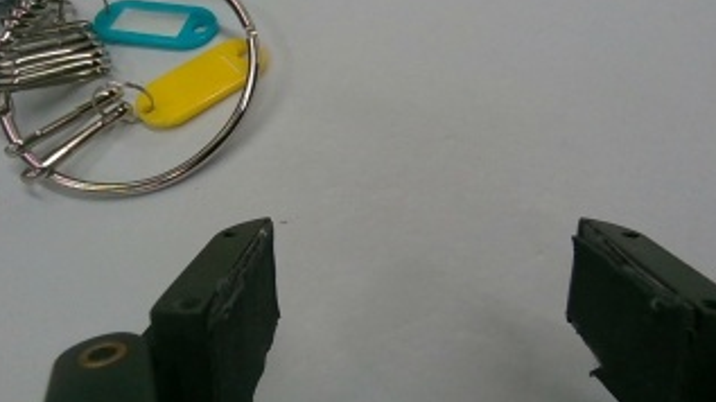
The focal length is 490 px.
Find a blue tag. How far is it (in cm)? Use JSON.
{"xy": [186, 23], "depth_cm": 18.3}
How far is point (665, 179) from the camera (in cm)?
14.3
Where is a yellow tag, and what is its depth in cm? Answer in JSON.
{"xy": [206, 80], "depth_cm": 16.6}
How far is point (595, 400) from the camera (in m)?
0.11
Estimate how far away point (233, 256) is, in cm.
7.8
